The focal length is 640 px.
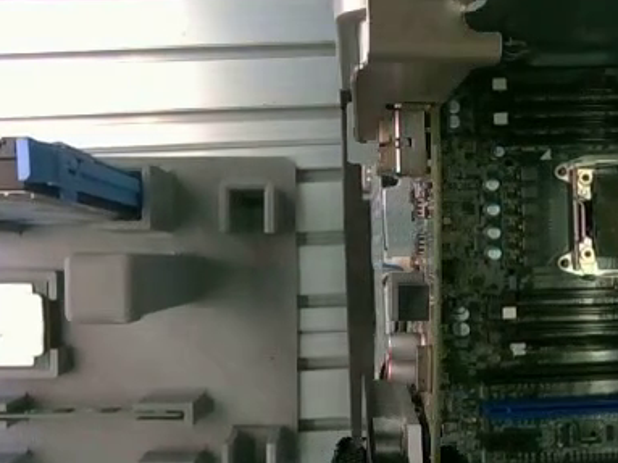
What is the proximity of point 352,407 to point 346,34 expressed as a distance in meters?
0.227

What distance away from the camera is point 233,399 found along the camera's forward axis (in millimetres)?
402

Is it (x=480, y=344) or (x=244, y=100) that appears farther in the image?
(x=244, y=100)

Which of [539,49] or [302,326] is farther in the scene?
[302,326]

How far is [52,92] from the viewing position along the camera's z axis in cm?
42.4

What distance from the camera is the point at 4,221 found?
1.284 feet

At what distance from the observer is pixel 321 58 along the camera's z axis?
1.346 feet

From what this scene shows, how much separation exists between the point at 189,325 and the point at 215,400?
51mm

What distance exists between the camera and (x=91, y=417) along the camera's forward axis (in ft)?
1.280

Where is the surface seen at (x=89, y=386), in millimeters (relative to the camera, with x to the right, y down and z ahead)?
(-137, 98, 408)

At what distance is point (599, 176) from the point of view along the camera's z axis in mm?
375

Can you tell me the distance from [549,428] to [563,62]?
224 mm

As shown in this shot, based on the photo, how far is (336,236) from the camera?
1.331 feet

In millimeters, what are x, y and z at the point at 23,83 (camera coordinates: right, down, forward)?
(-179, -93, 426)

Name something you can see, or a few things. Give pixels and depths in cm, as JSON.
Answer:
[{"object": "cpu", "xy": [12, 323], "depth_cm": 39.6}, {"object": "table", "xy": [100, 29], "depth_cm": 42.3}, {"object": "tray", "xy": [179, 350], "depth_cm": 40.5}]

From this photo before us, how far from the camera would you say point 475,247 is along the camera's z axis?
0.380 m

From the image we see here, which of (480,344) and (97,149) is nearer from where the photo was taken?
(480,344)

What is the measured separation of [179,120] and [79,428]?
0.671 ft
